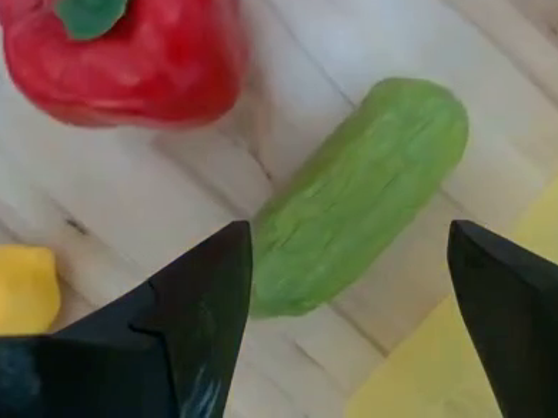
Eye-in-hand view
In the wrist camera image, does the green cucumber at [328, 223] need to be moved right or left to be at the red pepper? Left
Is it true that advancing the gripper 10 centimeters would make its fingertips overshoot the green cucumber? Yes
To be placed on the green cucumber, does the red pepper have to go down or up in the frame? Down
